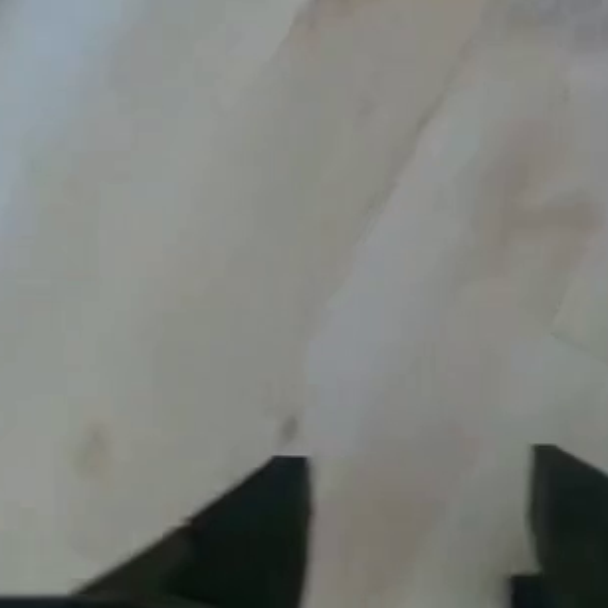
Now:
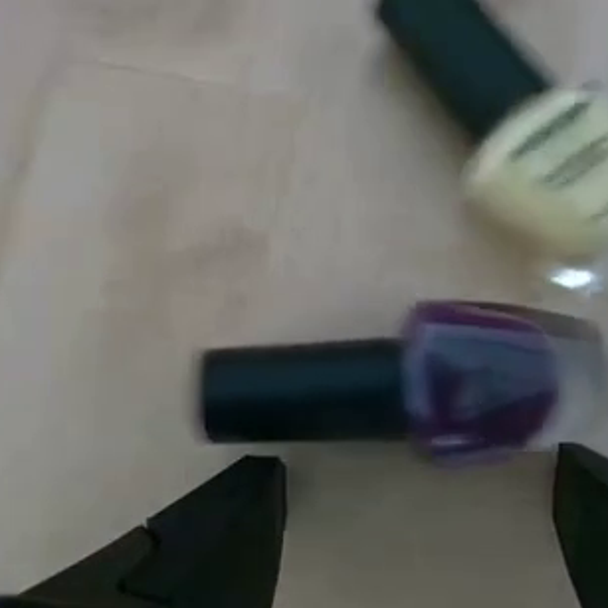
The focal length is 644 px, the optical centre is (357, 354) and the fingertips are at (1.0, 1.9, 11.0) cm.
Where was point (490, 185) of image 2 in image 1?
out of view
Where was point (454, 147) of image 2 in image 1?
out of view
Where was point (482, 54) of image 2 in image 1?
out of view
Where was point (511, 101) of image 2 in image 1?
out of view
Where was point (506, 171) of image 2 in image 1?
out of view
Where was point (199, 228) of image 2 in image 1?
[551, 196]
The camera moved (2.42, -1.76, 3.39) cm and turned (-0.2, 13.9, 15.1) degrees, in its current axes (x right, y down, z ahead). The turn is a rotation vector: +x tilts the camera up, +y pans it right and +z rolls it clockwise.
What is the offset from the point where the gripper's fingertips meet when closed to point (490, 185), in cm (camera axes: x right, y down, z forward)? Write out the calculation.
Same point in image 1: out of view, so can't triangulate
Estimated depth ≈ 9.9 cm
Right of the camera = (x − centre x) × depth / focal length = (490 − 357) × 9.9 / 644 = 2.0 cm
Down from the camera = (y − centre y) × depth / focal length = (185 − 354) × 9.9 / 644 = -2.6 cm
From the fingertips = (right, down, depth) − fingertips = (2.0, -2.6, 9.9) − (1.0, 1.9, 11.0) = (1.0, -4.5, -1.1) cm
If I closed now, would that point be between the fingertips? no
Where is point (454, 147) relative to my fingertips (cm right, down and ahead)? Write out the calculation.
Same point in image 1: out of view, so can't triangulate
Estimated depth ≈ 10.7 cm
Right of the camera = (x − centre x) × depth / focal length = (454 − 357) × 10.7 / 644 = 1.6 cm
Down from the camera = (y − centre y) × depth / focal length = (147 − 354) × 10.7 / 644 = -3.4 cm
From the fingertips = (right, down, depth) − fingertips = (1.6, -3.4, 10.7) − (1.0, 1.9, 11.0) = (0.6, -5.3, -0.3) cm
If I closed now, would that point be between the fingertips? no
